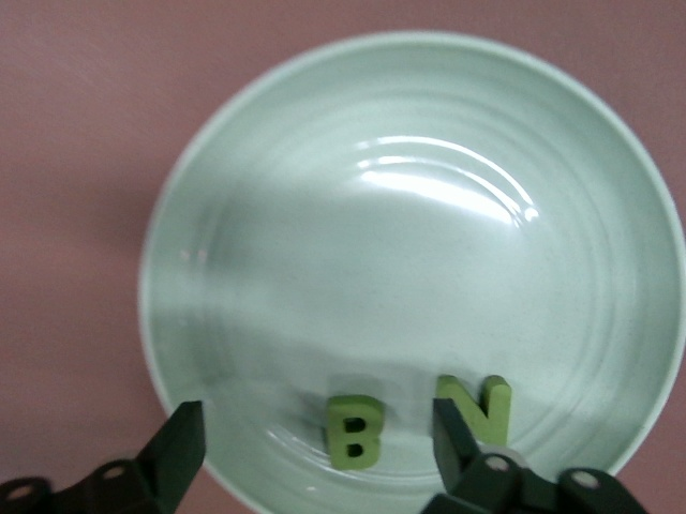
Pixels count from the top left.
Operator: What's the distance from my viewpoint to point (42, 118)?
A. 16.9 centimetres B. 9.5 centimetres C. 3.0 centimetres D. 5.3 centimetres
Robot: A
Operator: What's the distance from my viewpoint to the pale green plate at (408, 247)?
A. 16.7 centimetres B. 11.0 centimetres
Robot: A
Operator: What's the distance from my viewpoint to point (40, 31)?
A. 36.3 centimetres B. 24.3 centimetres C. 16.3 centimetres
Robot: C
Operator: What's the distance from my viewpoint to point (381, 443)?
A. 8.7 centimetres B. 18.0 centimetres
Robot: B
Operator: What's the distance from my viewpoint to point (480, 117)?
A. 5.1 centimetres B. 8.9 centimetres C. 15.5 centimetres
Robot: C
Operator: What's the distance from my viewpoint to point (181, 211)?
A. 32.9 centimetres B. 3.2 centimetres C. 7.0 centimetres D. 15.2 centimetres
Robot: D
